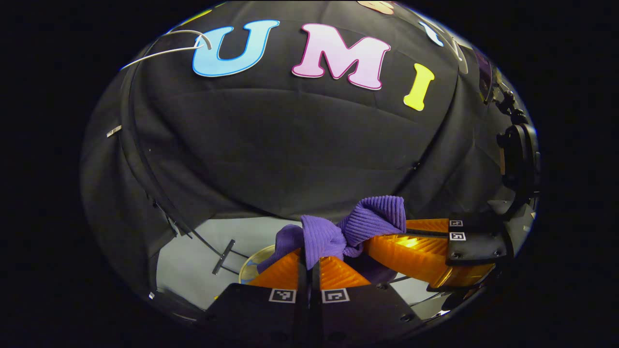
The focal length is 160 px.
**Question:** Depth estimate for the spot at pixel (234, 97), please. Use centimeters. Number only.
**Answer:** 34.5

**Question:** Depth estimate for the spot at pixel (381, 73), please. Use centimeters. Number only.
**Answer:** 32.6

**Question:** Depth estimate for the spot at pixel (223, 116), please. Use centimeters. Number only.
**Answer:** 37.6

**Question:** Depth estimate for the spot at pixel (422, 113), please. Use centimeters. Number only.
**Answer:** 38.3

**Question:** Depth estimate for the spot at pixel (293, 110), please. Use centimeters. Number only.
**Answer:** 39.0

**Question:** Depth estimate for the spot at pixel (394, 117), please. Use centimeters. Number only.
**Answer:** 41.3

